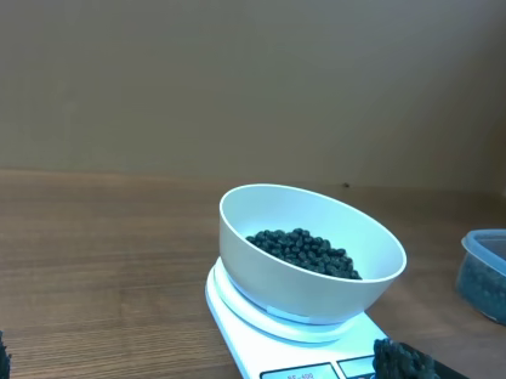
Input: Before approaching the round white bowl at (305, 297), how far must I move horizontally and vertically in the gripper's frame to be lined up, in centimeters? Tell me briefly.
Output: Move 7.9 cm right and 10.9 cm down.
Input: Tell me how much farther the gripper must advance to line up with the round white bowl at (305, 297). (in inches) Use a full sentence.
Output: Projected onto the approach axis, the distance from the fingertips to the round white bowl at (305, 297) comes to 6.6 in.
